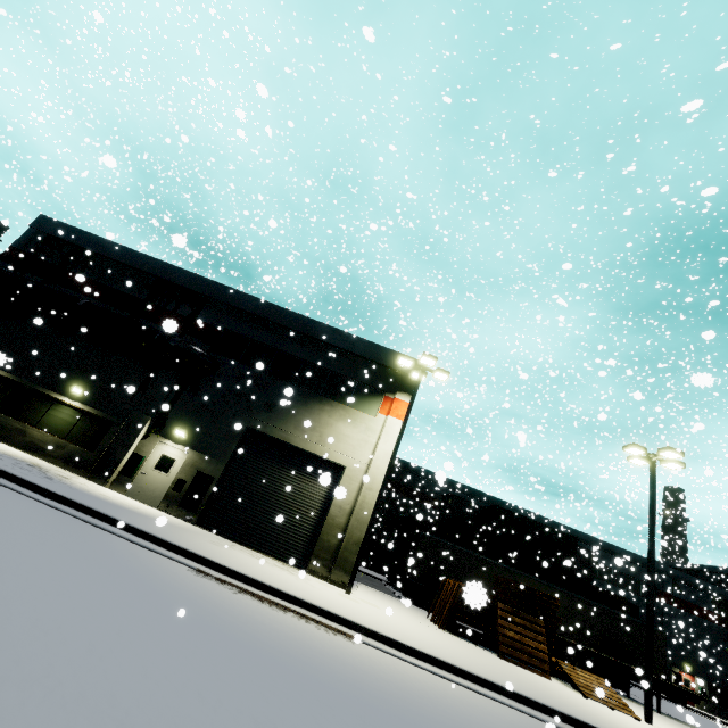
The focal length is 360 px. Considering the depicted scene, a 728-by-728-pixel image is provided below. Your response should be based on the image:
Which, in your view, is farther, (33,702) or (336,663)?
(336,663)

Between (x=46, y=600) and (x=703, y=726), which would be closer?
(x=46, y=600)

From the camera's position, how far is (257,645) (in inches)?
227

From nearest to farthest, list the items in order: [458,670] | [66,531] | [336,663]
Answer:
[336,663]
[66,531]
[458,670]

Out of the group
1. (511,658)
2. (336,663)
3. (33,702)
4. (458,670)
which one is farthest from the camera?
(511,658)

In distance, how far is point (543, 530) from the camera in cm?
2719

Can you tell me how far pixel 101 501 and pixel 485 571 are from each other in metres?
20.2

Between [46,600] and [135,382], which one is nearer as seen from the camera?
[46,600]

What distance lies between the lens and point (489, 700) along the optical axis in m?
8.30

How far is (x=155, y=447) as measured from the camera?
16328 millimetres

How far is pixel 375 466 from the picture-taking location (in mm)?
16734

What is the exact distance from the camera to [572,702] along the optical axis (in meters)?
10.6

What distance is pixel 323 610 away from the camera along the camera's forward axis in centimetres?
907

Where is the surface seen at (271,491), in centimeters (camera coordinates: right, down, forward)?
(-415, 573, 1631)

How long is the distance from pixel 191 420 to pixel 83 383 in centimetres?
541

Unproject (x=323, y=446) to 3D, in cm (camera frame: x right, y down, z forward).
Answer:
(-190, 387, 1709)

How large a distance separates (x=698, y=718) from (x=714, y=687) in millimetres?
10637

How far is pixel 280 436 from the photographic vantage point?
17.1m

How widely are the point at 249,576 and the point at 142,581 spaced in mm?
3270

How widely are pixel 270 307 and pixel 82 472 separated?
36.4ft

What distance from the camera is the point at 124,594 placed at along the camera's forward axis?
5.58 m

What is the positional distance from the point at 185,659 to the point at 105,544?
4.83m

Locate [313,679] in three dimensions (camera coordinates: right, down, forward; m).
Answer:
(-0.75, 4.67, 5.39)
